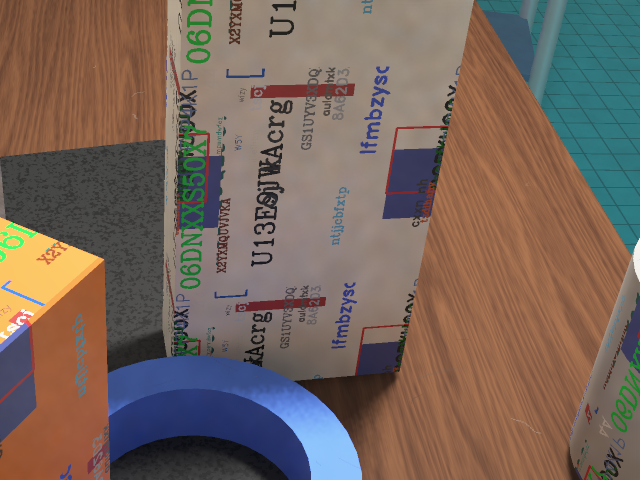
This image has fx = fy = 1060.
How far into the scene is the surface at x=434, y=95, counting from the camera? In cm, please. Round it. Just the number.
35
Is it the surface at x=333, y=111 or the surface at x=65, y=150 that's closer to the camera?
surface at x=333, y=111
Q: distance between the surface at x=402, y=452 and the surface at x=565, y=101? In cm, please. Round it. Just the number.
160
